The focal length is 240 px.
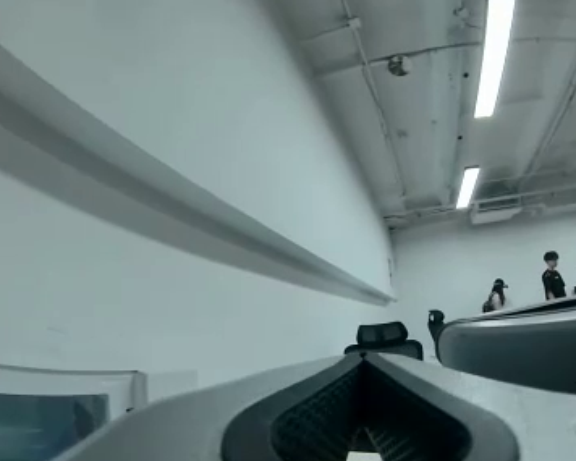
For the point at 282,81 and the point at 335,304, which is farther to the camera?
the point at 335,304

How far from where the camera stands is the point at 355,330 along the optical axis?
2.26 meters

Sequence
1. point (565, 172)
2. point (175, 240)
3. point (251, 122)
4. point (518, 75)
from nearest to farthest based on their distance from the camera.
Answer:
1. point (175, 240)
2. point (251, 122)
3. point (518, 75)
4. point (565, 172)

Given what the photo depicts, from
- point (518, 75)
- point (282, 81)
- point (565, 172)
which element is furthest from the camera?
point (565, 172)

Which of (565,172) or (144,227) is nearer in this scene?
(144,227)

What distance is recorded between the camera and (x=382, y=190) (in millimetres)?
3601

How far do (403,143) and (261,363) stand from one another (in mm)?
2971

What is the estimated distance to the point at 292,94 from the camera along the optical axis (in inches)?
57.96

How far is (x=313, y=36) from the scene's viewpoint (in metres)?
1.60

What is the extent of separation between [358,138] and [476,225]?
3.14 m

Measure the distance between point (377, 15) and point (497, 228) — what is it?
419.2cm

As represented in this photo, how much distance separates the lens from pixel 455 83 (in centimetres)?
192.2

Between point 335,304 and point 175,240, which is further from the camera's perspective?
point 335,304

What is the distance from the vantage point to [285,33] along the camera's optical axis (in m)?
1.48

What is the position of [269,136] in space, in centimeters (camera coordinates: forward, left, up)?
(117.8, 10.2, 45.1)

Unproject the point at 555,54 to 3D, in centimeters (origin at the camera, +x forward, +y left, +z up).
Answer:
(120.2, -257.0, 195.8)

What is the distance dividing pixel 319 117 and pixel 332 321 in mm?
1639

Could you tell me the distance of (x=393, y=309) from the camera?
4164mm

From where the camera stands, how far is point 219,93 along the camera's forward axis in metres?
0.88

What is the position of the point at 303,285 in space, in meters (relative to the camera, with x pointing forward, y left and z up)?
(1.554, -0.090, -0.351)

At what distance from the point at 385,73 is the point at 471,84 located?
979 mm

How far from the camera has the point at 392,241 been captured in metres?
4.58

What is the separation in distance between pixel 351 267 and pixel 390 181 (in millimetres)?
2007
